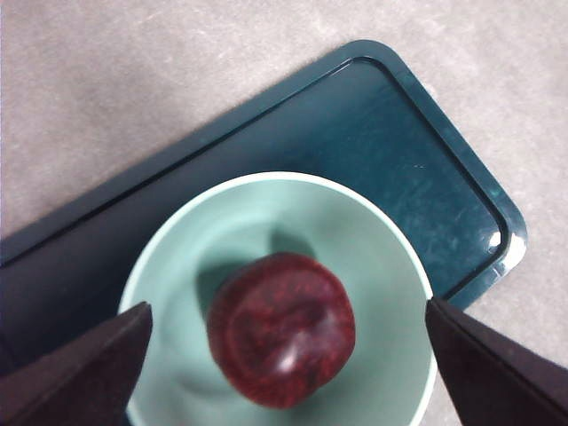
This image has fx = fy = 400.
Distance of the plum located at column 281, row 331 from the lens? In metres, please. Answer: 0.151 metres.
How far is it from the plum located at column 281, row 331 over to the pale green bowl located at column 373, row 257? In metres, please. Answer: 0.055 metres.
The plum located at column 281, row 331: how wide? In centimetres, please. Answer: 6.0 centimetres.
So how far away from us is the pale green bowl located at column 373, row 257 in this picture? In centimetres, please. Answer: 18.0 centimetres.
